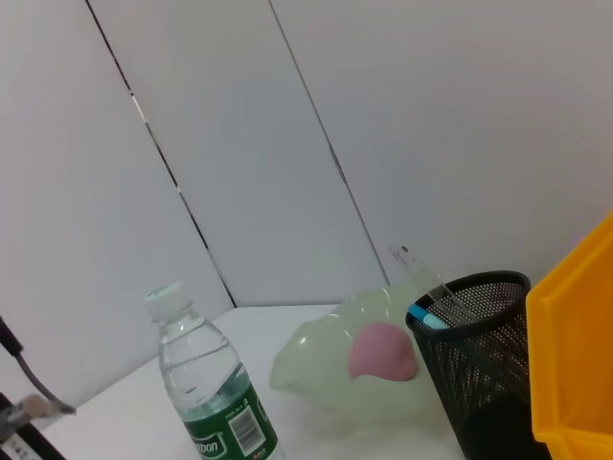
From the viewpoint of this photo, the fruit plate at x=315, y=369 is 22.4in away.
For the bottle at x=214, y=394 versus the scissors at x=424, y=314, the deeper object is the bottle.
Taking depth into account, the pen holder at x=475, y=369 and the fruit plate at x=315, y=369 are 9.3in apart.
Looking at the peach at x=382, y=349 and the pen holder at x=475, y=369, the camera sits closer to the pen holder.
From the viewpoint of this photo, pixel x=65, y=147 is 35.5in away.
